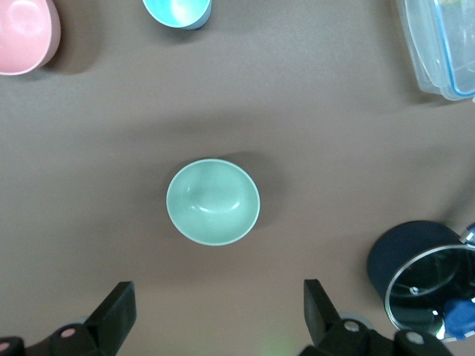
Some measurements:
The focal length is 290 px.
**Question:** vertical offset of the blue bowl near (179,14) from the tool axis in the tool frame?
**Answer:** Go 25.0 cm up.

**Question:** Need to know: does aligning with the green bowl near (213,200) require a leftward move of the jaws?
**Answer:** yep

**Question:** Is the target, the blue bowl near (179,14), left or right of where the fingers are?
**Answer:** I'd say left.

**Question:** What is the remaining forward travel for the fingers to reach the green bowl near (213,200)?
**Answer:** The green bowl near (213,200) is 30.5 cm ahead.

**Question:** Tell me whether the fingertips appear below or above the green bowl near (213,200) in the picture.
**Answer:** In the picture, the fingertips are below the green bowl near (213,200).

